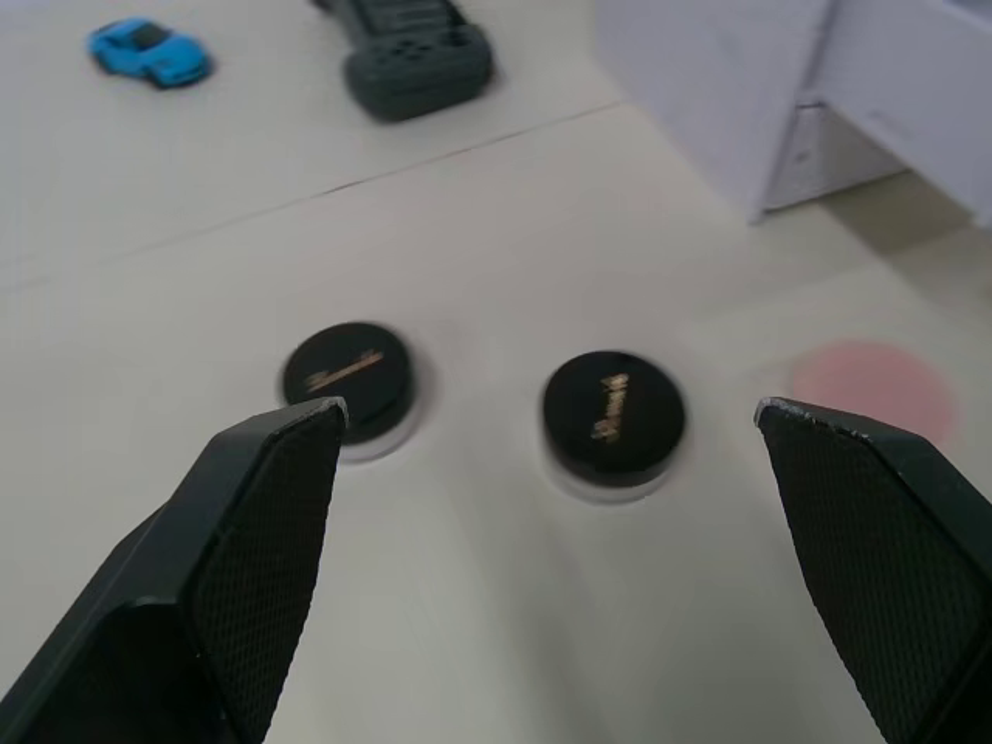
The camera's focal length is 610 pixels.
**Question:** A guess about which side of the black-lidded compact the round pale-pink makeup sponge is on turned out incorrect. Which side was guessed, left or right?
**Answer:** left

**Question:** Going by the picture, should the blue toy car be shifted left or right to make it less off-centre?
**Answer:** right

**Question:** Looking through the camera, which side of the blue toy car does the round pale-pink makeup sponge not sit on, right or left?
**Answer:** left

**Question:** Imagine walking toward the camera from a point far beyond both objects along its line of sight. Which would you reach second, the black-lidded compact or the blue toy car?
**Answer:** the black-lidded compact

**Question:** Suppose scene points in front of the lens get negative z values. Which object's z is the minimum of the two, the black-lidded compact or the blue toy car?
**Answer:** the blue toy car

